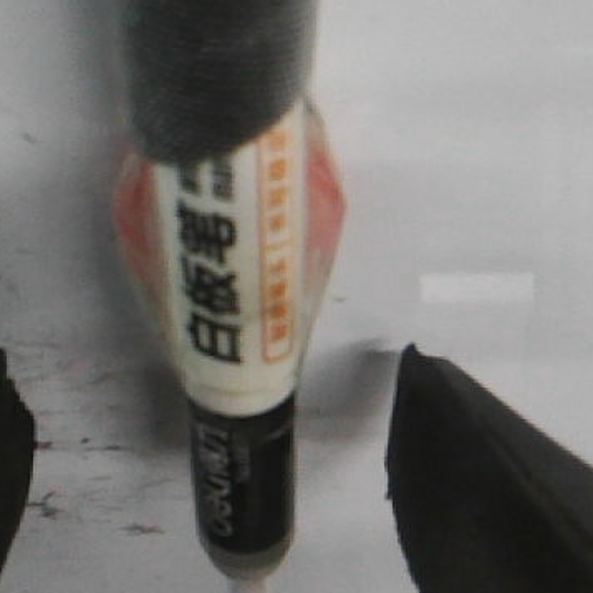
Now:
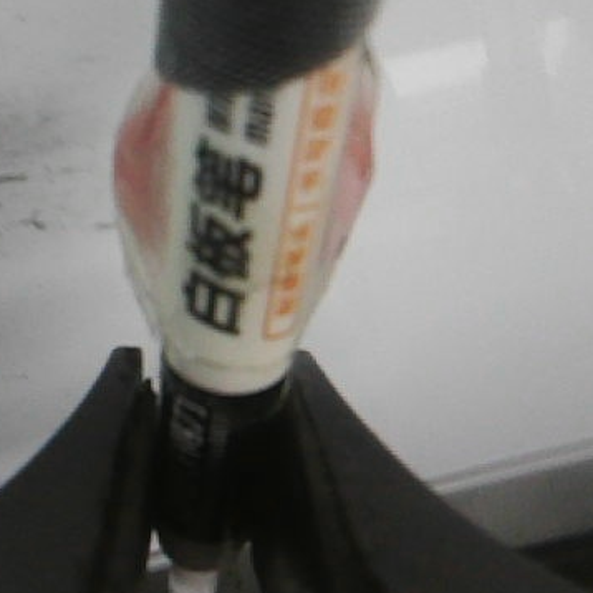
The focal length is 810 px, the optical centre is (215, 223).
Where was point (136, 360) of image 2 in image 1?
on the gripper
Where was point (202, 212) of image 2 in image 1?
moved
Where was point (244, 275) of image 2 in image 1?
moved
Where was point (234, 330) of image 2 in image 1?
moved
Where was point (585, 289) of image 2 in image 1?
out of view
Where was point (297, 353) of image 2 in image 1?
on the gripper
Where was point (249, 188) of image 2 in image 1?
moved
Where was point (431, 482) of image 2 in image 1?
out of view
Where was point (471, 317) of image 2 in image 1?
out of view
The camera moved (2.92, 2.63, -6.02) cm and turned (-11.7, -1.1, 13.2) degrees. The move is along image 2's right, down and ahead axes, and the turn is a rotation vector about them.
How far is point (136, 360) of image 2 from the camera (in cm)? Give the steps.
Same point in image 1: it moves with the camera, so can't triangulate
Depth by eye ≈ 11.2 cm
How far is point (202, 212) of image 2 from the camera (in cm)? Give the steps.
Same point in image 1: it moved, so can't triangulate
Depth by eye ≈ 7.2 cm
